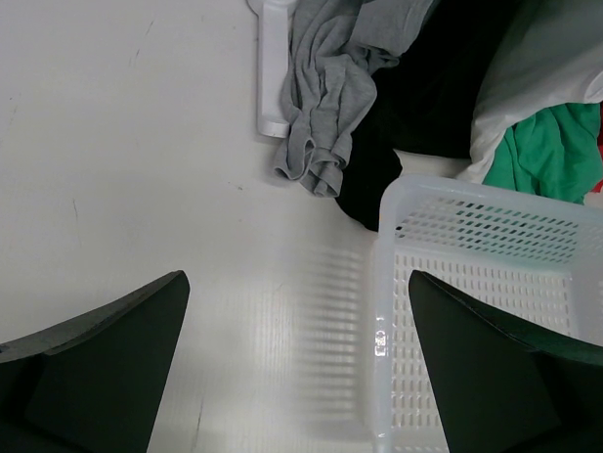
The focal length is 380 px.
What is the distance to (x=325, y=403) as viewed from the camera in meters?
0.36

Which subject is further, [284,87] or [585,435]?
[284,87]

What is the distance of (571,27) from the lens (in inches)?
12.08

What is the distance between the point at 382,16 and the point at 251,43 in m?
0.15

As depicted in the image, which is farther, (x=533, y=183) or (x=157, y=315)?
(x=533, y=183)

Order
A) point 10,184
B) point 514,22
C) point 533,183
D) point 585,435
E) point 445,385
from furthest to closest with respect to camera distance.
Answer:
point 533,183 > point 514,22 > point 10,184 > point 445,385 > point 585,435

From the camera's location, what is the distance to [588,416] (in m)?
0.06

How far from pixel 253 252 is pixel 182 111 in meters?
0.16

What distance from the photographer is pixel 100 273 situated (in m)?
0.34

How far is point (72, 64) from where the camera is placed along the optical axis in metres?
0.38

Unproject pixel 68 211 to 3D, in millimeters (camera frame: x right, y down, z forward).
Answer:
(-209, -13, 341)

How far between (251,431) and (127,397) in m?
0.27

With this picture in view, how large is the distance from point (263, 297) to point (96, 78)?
0.27 m

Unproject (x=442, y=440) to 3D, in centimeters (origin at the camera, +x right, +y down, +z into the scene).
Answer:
(13.9, 21.1, 37.0)

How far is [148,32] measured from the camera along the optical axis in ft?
1.33

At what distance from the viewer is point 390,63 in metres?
0.44

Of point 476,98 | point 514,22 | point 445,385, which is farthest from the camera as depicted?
point 476,98

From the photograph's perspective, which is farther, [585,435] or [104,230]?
[104,230]

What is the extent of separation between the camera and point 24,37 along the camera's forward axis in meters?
0.37

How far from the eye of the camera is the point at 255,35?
1.437 feet

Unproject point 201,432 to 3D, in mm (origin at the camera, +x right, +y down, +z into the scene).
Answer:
(-86, 177, 323)

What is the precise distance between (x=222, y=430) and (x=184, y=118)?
0.979 ft

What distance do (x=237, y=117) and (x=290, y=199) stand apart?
103 millimetres
